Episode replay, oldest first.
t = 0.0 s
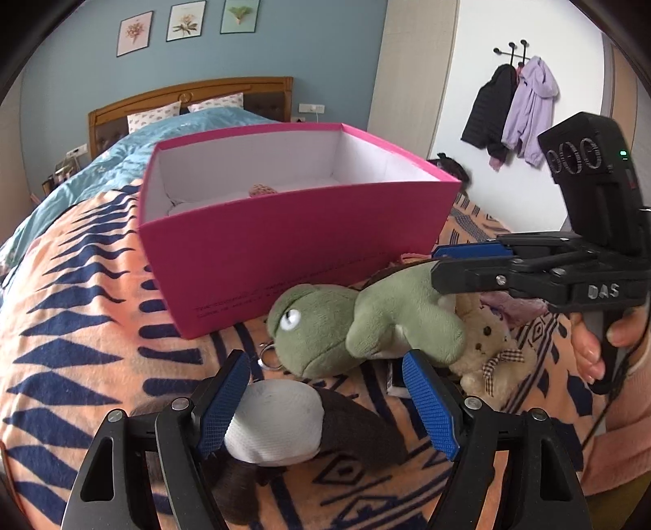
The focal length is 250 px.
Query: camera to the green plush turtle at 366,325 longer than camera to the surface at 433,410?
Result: Yes.
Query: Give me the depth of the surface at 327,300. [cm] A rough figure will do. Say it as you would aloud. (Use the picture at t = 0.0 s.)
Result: Fourteen centimetres.
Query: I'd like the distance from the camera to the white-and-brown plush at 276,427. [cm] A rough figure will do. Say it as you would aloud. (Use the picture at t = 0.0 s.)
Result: Nine centimetres.
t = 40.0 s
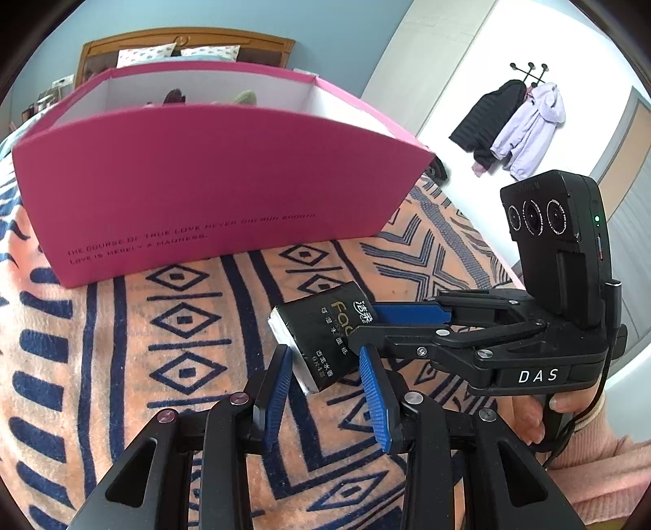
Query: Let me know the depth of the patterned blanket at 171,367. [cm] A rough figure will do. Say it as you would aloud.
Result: Eleven centimetres.
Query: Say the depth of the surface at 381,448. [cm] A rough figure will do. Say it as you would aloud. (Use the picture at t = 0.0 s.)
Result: Thirteen centimetres.
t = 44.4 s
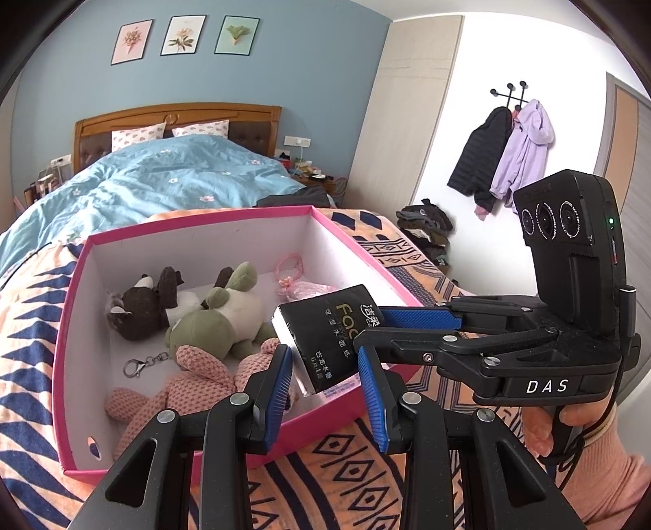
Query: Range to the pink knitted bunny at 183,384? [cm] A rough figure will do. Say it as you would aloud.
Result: Fifteen centimetres.
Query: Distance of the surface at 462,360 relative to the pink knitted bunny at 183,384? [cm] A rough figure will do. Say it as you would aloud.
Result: Eighteen centimetres.
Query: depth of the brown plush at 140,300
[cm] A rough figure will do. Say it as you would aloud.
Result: Twenty centimetres.
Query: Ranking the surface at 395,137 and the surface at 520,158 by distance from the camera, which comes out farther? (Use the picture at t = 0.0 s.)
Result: The surface at 395,137.
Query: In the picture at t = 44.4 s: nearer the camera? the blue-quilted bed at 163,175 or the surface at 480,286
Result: The blue-quilted bed at 163,175.
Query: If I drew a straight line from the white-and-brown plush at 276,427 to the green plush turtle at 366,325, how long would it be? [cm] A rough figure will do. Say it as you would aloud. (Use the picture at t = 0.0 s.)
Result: Seven centimetres.
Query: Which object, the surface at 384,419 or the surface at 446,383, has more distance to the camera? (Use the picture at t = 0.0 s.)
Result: The surface at 384,419.
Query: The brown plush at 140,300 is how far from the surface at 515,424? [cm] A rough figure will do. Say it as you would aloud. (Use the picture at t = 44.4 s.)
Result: Forty-eight centimetres.
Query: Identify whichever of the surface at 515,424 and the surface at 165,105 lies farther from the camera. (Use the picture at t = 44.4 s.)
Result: The surface at 165,105.
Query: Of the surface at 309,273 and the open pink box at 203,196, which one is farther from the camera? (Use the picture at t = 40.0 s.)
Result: The surface at 309,273.
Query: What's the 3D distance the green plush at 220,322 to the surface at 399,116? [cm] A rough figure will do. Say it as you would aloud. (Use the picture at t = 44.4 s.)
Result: Two hundred sixteen centimetres.
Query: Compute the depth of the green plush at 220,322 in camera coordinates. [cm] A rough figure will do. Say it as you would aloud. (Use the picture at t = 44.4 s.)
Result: Twenty-one centimetres.
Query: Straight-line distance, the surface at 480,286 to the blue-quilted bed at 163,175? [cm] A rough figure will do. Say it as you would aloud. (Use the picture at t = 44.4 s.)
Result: One hundred ninety-three centimetres.
